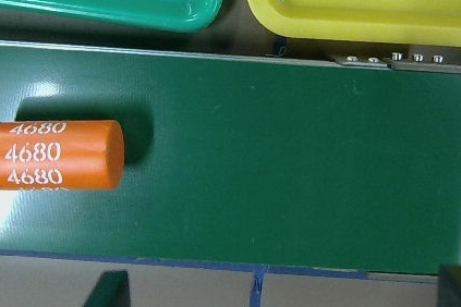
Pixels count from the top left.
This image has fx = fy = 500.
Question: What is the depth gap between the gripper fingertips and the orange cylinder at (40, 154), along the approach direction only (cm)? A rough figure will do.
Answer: 17cm ahead.

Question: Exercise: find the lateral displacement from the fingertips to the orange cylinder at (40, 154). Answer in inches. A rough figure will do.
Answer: Best guess: 6in left.

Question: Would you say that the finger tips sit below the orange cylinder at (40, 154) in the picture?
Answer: Yes.

